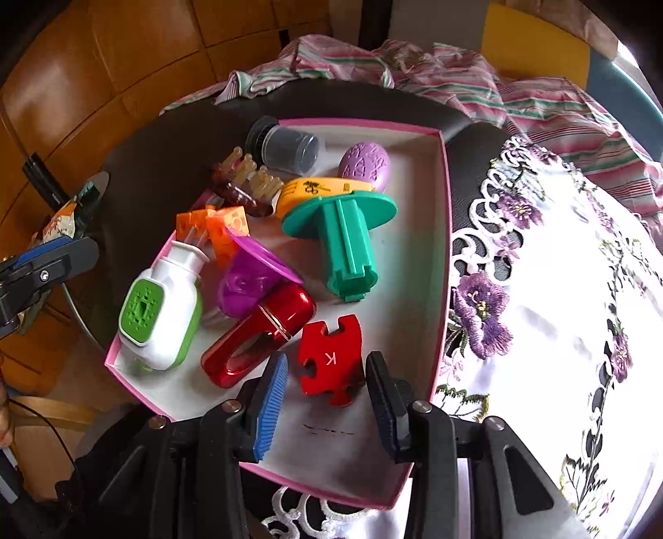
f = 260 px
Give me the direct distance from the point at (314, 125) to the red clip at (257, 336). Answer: 237 millimeters
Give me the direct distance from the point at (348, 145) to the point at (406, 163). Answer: 68 millimeters
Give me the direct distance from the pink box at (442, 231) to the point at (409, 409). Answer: 118 millimeters
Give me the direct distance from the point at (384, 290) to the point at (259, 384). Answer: 98 millimeters
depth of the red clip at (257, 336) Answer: 128 millimeters
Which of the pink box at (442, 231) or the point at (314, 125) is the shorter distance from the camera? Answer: the pink box at (442, 231)
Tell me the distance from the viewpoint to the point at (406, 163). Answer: 221 millimeters
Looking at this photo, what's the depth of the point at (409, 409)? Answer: 77 millimeters
